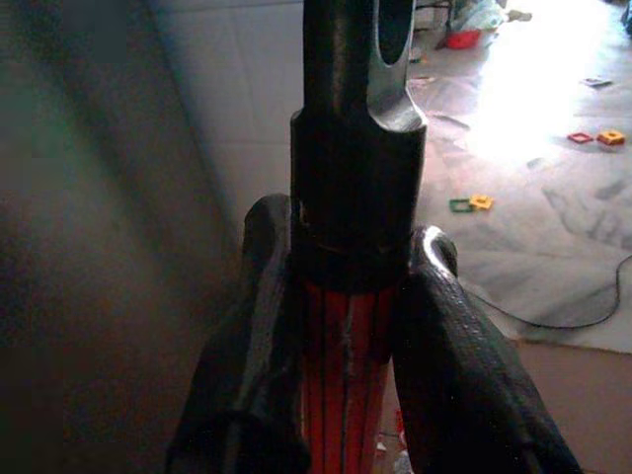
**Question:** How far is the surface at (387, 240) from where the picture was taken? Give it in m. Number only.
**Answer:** 0.071

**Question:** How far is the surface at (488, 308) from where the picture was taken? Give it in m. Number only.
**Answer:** 1.012

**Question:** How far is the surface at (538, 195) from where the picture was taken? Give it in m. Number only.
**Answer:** 1.359

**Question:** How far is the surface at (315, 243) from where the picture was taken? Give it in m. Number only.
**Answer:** 0.073

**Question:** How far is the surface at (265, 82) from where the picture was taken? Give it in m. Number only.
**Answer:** 0.696

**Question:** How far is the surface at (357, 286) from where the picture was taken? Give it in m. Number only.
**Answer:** 0.074

